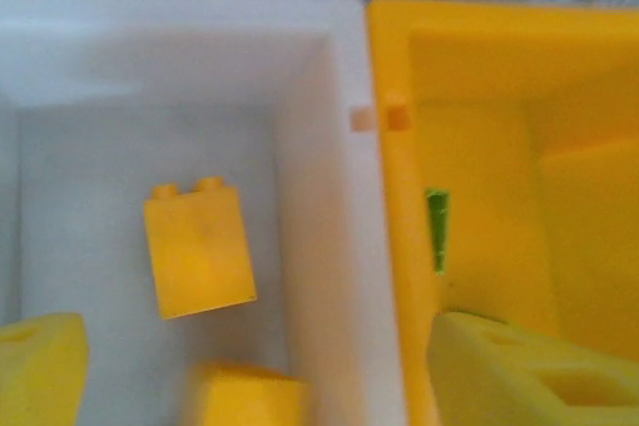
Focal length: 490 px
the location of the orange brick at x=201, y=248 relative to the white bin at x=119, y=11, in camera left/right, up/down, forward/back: 1.7 cm right, 6.7 cm down and 3.6 cm forward
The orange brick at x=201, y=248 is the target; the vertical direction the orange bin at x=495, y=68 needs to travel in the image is down.
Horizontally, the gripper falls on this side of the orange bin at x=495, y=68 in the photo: left
